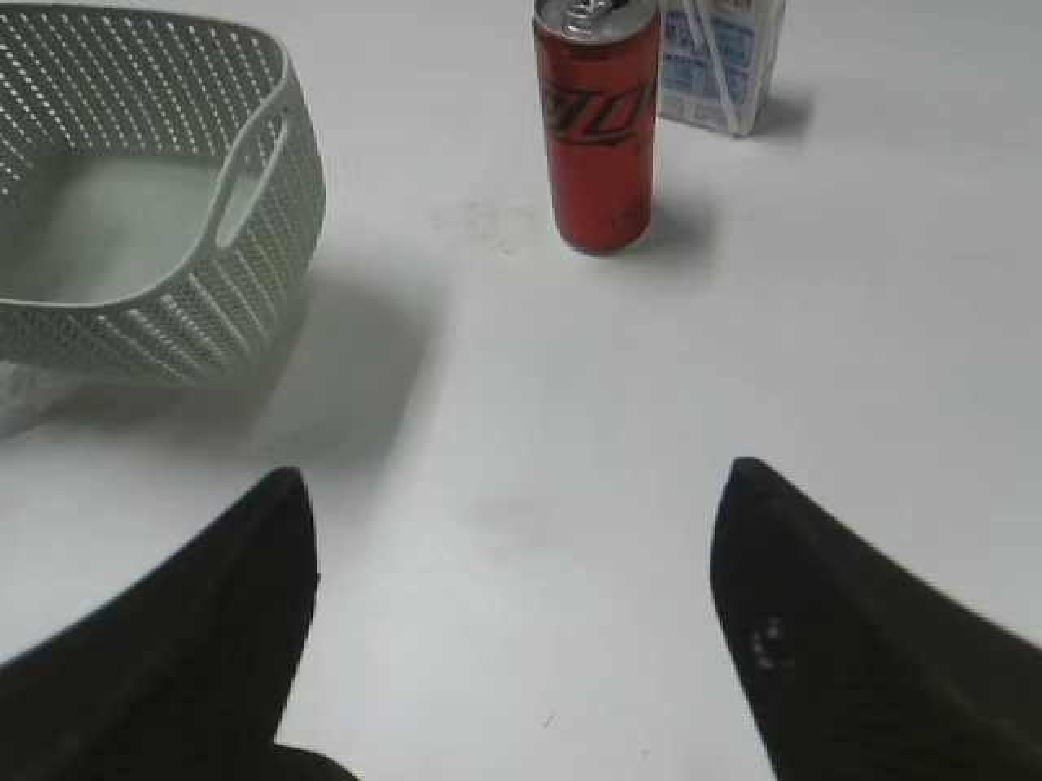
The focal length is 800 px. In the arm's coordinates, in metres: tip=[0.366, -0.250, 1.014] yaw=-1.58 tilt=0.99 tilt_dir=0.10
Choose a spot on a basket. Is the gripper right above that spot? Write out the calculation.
Basket: pixel (145, 194)
Going straight down, the gripper lands at: (605, 737)
Error right in the image ~ -0.225 m
Error up in the image ~ 0.268 m
Image right, in the arm's axes = (cos(yaw), sin(yaw)) = (cos(-1.58), sin(-1.58)) = (-0.009, -1.000)
Image up, in the arm's axes = (-sin(yaw), cos(yaw)) = (1.000, -0.009)
Move = error right * image right + error up * image up = -0.225 * (-0.009, -1.000) + 0.268 * (1.000, -0.009) = (0.270, 0.223) m
Target = tip + move = (0.366, -0.250) + (0.270, 0.223) = (0.636, -0.027) m
Length of the move = sqrt(0.270**2 + 0.223**2) = 0.350 m
Lined up (within 0.02 m)? 0.350 >= 0.02, so no
